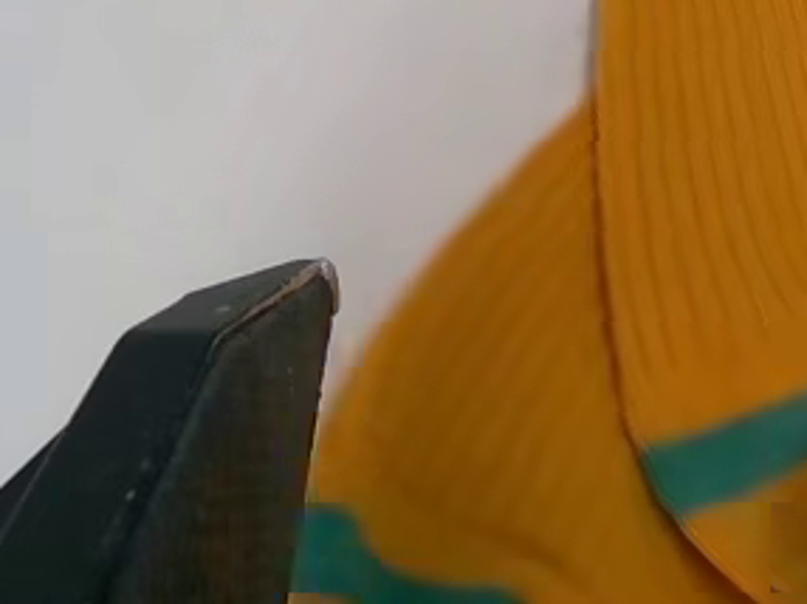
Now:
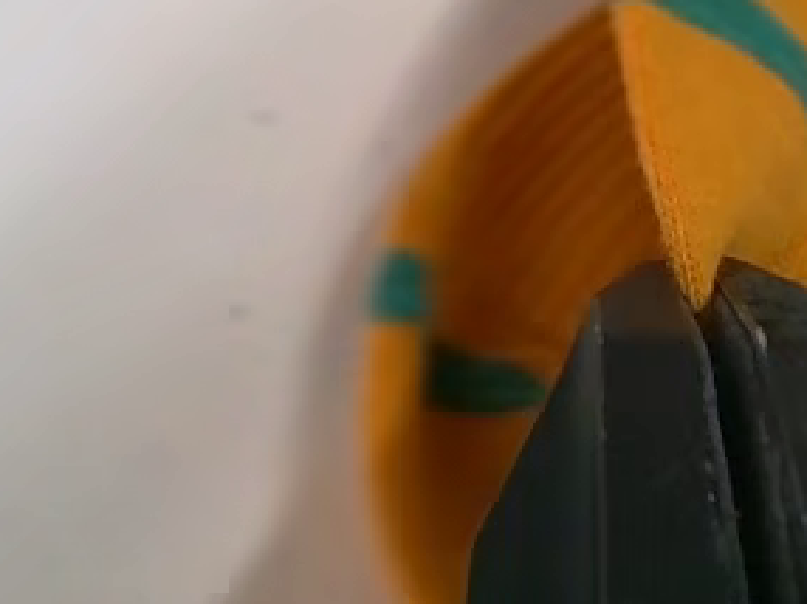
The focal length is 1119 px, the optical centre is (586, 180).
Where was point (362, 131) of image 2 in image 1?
hidden
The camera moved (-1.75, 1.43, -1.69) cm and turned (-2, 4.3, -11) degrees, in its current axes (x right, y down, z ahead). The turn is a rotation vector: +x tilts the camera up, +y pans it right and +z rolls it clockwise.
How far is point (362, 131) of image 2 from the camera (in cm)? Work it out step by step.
In image 1: hidden, so can't triangulate
Estimated depth ~ 15.1 cm
